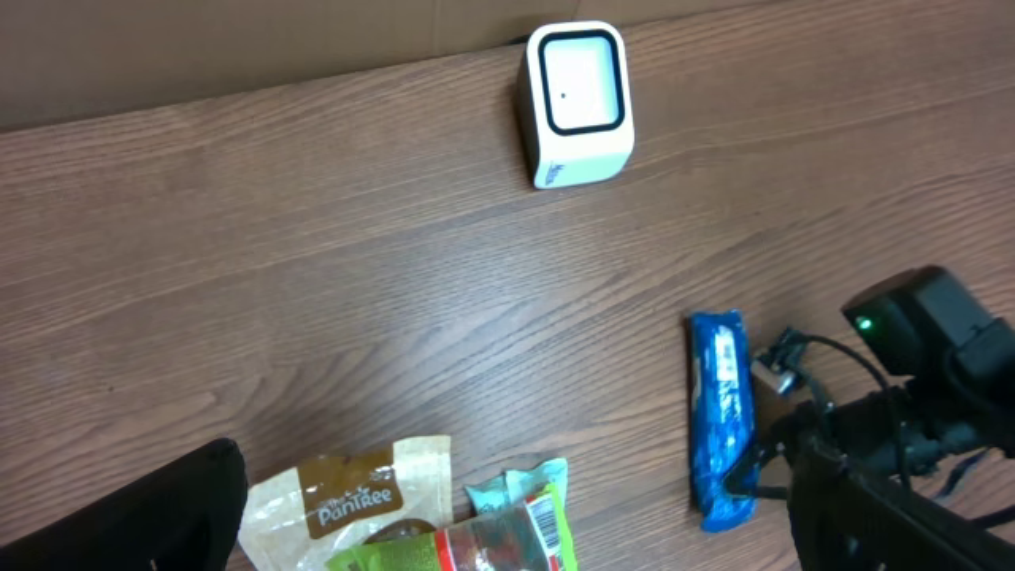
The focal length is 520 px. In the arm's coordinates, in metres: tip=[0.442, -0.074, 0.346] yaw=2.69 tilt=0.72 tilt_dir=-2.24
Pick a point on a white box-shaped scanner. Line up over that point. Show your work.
White box-shaped scanner: at (573, 100)
Where the gripper would land: (428, 423)
Gap right in the picture ≈ 0.107 m
Gap up in the picture ≈ 0.271 m
Picture right, in the arm's axes = (cos(yaw), sin(yaw)) = (cos(2.69), sin(2.69)) = (-0.900, 0.436)
Picture up, in the arm's axes = (-sin(yaw), cos(yaw)) = (-0.436, -0.900)
Move = gap right * picture right + gap up * picture up = 0.107 * (-0.900, 0.436) + 0.271 * (-0.436, -0.900) = (-0.214, -0.197) m
Target = tip + move = (0.442, -0.074) + (-0.214, -0.197) = (0.228, -0.271) m
Length of the move = sqrt((-0.214)^2 + (-0.197)^2) = 0.291 m
Lined up to begin with (within 0.02 m)? 0.291 >= 0.02, so no
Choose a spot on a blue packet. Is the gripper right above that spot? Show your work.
Blue packet: at (720, 395)
Where the gripper would land: (428, 423)
Gap right in the picture ≈ 0.249 m
Gap up in the picture ≈ 0.026 m
Picture right, in the arm's axes = (cos(yaw), sin(yaw)) = (cos(2.69), sin(2.69)) = (-0.900, 0.436)
Picture up, in the arm's axes = (-sin(yaw), cos(yaw)) = (-0.436, -0.900)
Move = gap right * picture right + gap up * picture up = 0.249 * (-0.900, 0.436) + 0.026 * (-0.436, -0.900) = (-0.235, 0.085) m
Target = tip + move = (0.442, -0.074) + (-0.235, 0.085) = (0.207, 0.011) m
Length of the move = sqrt((-0.235)^2 + 0.085^2) = 0.250 m
Lined up (within 0.02 m)? 0.250 >= 0.02, so no
